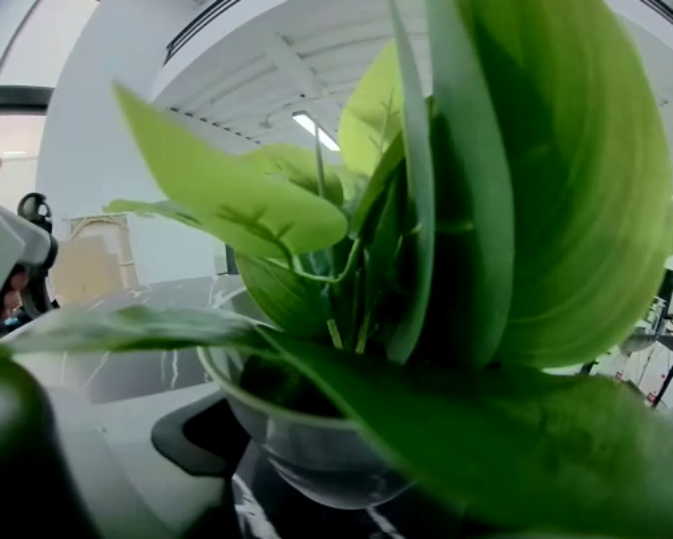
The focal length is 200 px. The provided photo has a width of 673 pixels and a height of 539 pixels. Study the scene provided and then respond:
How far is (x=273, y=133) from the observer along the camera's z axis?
123.57 inches

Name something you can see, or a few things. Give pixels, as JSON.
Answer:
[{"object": "white pot", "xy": [319, 439]}]

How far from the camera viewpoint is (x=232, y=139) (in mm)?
3005

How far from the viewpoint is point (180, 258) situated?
250.5 centimetres

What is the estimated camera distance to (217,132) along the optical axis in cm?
270.4

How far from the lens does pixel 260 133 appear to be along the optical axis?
3.11 meters

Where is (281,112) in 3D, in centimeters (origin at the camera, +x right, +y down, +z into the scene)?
(-81.6, -221.8, 245.7)

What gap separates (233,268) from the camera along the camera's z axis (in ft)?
10.20

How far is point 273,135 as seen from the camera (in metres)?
3.18

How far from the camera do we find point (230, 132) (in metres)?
2.91
